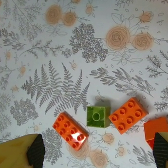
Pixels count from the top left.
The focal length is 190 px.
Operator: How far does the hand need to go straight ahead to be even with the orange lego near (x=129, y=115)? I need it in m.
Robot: Around 0.149m to go.
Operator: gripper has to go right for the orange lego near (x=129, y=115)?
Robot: Yep
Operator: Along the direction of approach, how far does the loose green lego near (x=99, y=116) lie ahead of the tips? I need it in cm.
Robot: The loose green lego near (x=99, y=116): 16.8cm.
